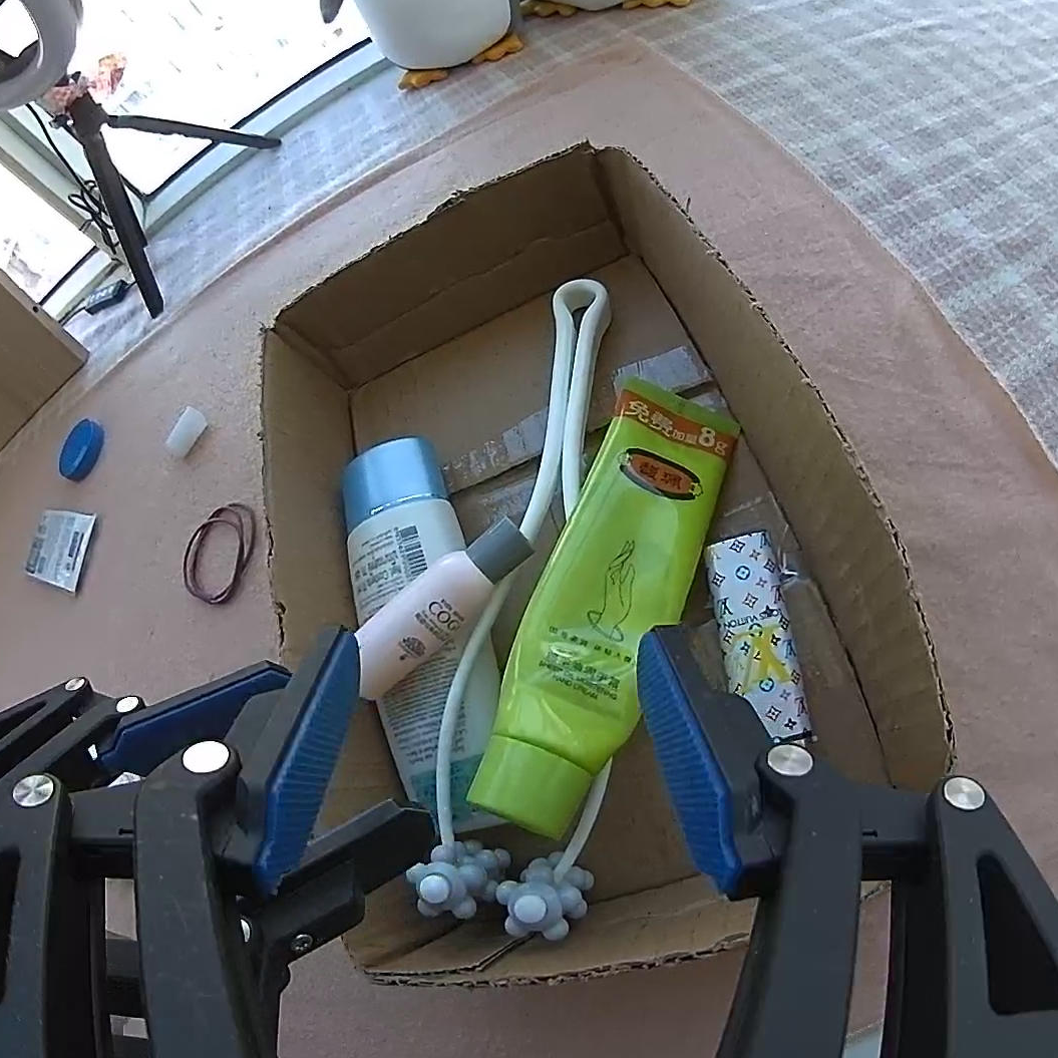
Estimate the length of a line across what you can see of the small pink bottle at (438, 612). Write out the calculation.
Physical size ≈ 2.2 cm
Endpoints: (412, 581), (459, 636)
Size in the image = √((459 - 412)² + (636 - 581)²) = 72 px
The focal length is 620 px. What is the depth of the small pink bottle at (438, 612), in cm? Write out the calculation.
Distance from the camera = focal length × physical size / size in the image = 620 × 2.2 / 72 = 18.9 cm
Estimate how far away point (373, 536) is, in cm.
21.8
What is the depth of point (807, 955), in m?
0.042
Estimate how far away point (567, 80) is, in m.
0.353
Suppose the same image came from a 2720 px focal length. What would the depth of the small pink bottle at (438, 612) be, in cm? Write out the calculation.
Distance from the camera = focal length × physical size / size in the image = 2720 × 2.2 / 72 = 83.1 cm
